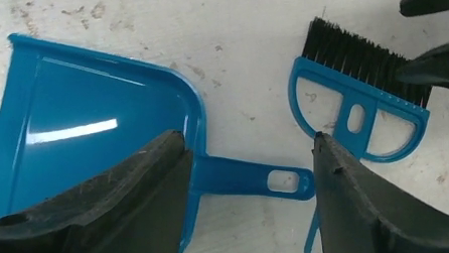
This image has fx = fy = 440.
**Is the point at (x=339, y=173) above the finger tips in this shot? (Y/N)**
N

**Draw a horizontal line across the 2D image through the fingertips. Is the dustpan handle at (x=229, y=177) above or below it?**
below

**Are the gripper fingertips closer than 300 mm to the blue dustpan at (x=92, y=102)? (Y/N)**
Y

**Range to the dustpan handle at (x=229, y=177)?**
257 mm

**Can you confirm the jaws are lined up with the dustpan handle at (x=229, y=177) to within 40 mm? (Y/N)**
N

